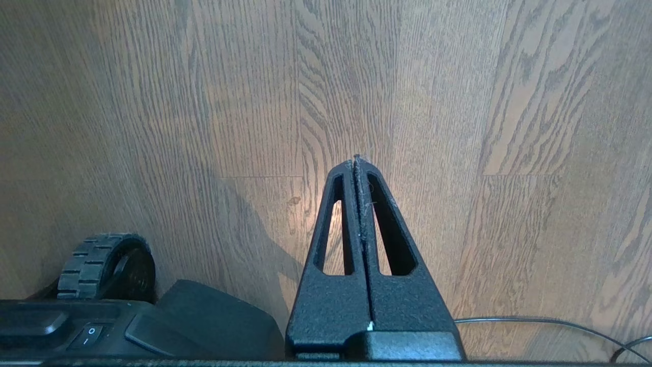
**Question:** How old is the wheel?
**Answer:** The photo can't show that.

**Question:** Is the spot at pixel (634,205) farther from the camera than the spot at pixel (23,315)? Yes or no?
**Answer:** yes

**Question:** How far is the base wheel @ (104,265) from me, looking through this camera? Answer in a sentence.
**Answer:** The photo places the base wheel @ (104,265) at a depth of 0.423 m.

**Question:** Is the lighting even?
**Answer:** No, the floor is brighter toward the middle and right, with darker areas and shadows on the left.

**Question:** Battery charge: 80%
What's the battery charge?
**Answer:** The battery charge is 80%.

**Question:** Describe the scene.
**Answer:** The camera looks down at a wood-grain floor, with a black gripper pointing into view from the bottom. A black treaded wheel and some dark casing with a switch are at the lower left. A thin dark cable runs along the floor at the lower right.

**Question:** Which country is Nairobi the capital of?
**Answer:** Nairobi is the capital of Kenya.

